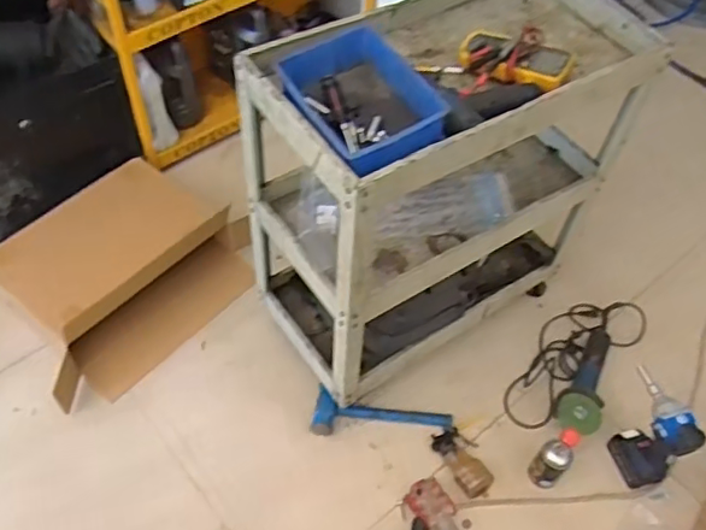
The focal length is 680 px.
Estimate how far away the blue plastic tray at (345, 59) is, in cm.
102.9
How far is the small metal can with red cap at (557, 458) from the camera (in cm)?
135.3
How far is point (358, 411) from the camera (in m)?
1.433
